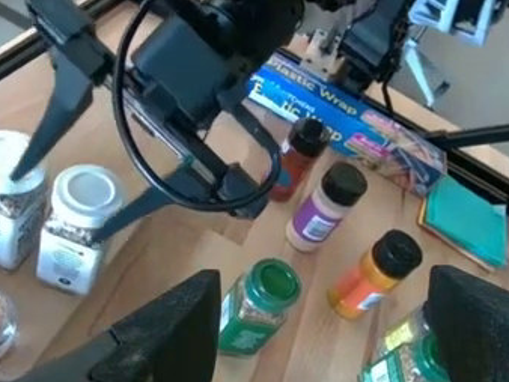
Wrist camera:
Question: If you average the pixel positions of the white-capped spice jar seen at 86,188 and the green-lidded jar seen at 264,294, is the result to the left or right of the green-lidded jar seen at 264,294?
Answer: left

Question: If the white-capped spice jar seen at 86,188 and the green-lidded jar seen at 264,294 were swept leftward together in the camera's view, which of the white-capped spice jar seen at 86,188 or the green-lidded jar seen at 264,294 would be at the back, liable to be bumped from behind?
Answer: the green-lidded jar

